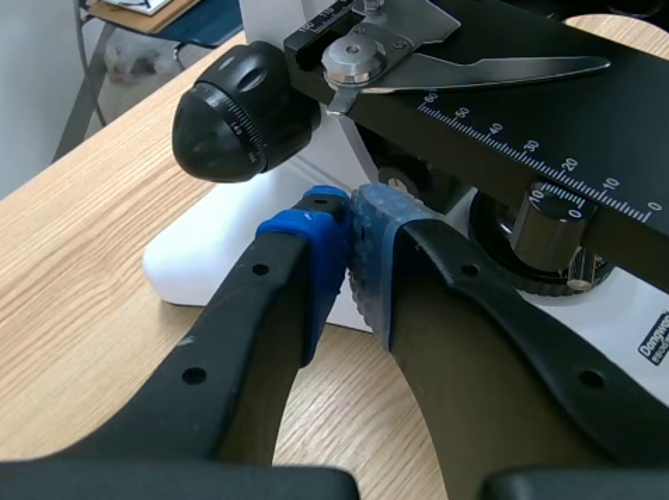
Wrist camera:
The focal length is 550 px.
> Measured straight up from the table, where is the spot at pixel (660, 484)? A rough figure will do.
Relative to the table, the height of the spot at pixel (660, 484) is 24 centimetres.
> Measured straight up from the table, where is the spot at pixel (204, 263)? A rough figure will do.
Measured up from the table, the spot at pixel (204, 263) is at 5 centimetres.
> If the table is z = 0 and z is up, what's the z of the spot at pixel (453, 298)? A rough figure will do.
The spot at pixel (453, 298) is 21 centimetres above the table.
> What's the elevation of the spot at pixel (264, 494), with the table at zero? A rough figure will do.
Relative to the table, the height of the spot at pixel (264, 494) is 24 centimetres.
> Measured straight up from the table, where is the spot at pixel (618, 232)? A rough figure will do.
Relative to the table, the height of the spot at pixel (618, 232) is 18 centimetres.
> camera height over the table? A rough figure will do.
The camera is 29 centimetres above the table.
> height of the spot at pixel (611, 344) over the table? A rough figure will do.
The spot at pixel (611, 344) is 6 centimetres above the table.
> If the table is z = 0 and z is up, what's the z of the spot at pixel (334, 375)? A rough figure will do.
Measured up from the table, the spot at pixel (334, 375) is at 0 centimetres.
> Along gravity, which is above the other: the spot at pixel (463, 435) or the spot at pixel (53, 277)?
The one that's higher is the spot at pixel (463, 435).
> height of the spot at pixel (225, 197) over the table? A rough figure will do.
Measured up from the table, the spot at pixel (225, 197) is at 6 centimetres.
